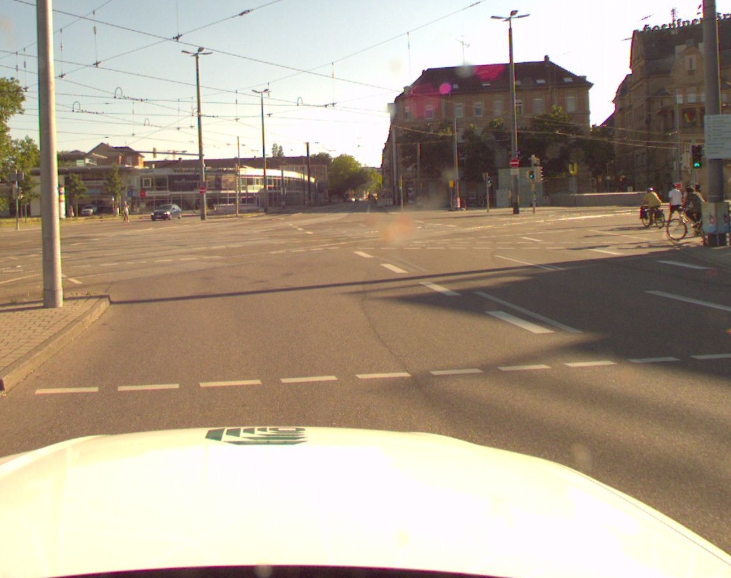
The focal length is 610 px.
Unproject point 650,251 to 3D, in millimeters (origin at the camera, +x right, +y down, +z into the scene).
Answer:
(7509, -1142, 18514)

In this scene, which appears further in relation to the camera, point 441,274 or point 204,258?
point 204,258

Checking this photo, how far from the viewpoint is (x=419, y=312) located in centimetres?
903

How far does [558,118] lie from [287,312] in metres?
73.9

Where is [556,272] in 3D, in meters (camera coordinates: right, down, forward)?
(3.76, -0.41, 13.71)

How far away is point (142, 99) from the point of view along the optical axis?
66.5 feet

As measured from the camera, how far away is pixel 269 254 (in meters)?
16.8

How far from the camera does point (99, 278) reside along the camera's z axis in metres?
11.9

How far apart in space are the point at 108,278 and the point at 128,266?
221 cm

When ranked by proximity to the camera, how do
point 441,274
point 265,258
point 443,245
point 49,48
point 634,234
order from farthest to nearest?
point 634,234
point 443,245
point 265,258
point 441,274
point 49,48

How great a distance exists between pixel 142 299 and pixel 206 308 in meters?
1.36

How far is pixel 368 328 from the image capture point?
7.86 meters

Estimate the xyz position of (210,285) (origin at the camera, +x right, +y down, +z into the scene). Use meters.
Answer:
(-2.92, -0.05, 11.08)

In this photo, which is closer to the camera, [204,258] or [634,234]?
[204,258]

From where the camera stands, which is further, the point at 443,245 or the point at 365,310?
the point at 443,245

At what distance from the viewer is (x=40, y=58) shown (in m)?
7.36

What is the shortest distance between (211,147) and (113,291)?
39933mm

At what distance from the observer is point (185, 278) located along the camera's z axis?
39.1 feet

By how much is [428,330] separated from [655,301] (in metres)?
4.41

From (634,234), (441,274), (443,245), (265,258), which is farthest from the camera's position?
(634,234)

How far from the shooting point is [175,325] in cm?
754

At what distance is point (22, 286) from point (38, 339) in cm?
551

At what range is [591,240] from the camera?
22358 millimetres
